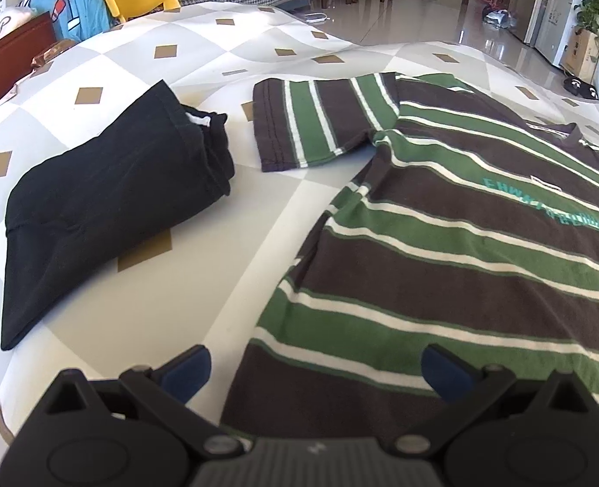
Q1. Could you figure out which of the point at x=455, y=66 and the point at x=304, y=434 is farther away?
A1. The point at x=455, y=66.

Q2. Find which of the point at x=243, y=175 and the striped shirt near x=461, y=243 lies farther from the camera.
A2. The point at x=243, y=175.

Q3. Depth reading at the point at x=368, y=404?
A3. Approximately 14.0 centimetres.

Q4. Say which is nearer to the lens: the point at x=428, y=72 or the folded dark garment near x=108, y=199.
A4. The folded dark garment near x=108, y=199.

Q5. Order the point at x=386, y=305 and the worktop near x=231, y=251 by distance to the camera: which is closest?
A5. The point at x=386, y=305.

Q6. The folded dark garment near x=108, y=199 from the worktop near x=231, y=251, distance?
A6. Approximately 11.3 centimetres.

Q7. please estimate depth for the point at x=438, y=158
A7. Approximately 25.1 centimetres.

